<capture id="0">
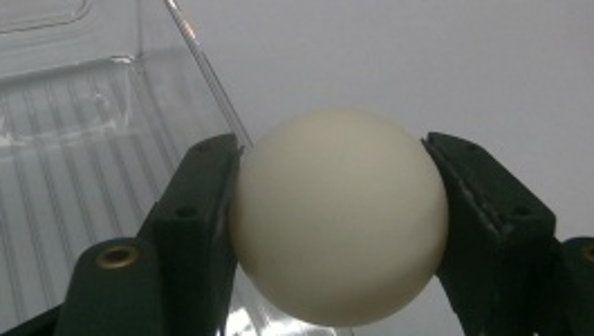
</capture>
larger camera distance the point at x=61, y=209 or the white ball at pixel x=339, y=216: The point at x=61, y=209.
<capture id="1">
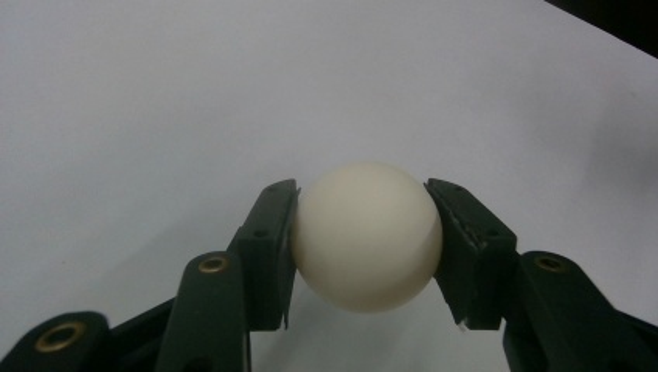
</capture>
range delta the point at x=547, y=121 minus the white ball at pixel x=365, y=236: 6.4 inches.
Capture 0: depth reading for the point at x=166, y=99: 9.6 inches.
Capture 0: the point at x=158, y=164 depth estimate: 8.7 inches.
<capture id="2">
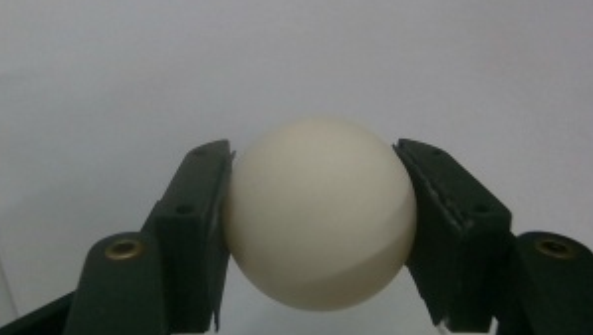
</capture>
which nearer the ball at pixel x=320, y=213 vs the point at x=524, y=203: The ball at pixel x=320, y=213.
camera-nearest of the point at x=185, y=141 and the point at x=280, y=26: The point at x=185, y=141.
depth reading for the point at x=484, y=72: 11.7 inches.
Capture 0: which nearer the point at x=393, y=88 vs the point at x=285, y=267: The point at x=285, y=267.
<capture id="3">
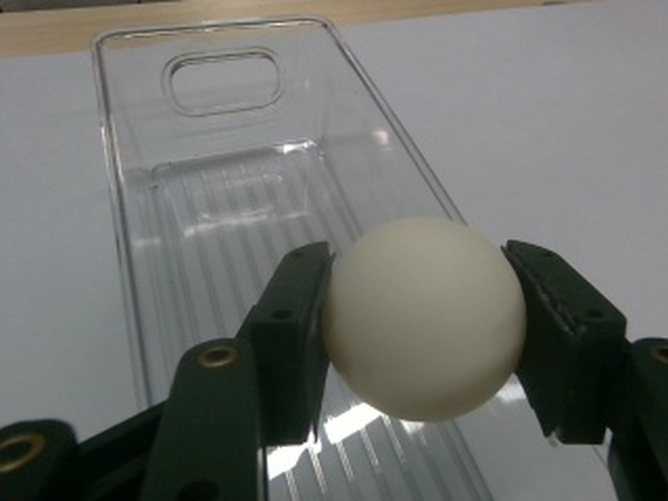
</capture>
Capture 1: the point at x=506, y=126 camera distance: 8.6 inches.
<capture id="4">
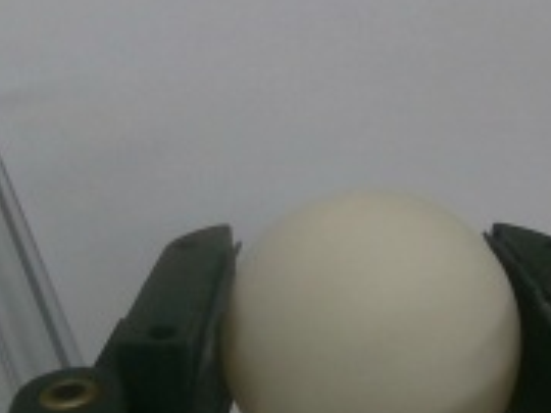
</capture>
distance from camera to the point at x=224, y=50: 10.8 inches.
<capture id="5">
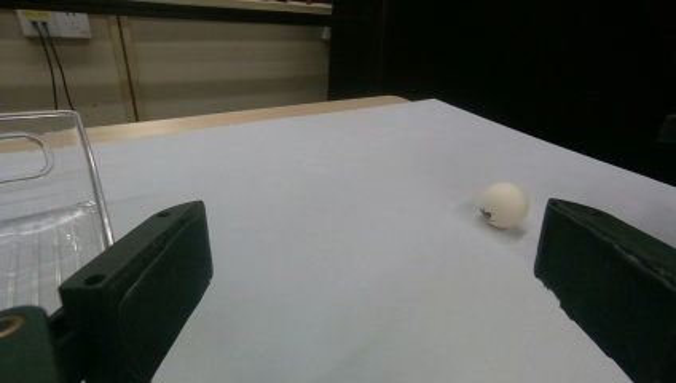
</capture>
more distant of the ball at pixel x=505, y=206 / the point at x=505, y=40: The point at x=505, y=40.
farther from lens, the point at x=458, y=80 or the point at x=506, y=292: The point at x=458, y=80.
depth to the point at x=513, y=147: 19.1 inches.
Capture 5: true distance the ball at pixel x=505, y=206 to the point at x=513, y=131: 12.3 inches.
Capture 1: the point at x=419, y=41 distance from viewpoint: 9.9 inches.
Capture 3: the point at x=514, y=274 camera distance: 2.9 inches.
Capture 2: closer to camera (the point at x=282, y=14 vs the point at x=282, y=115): The point at x=282, y=115.
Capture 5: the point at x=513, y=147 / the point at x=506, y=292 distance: 12.1 inches.
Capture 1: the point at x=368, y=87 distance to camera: 8.3 inches.
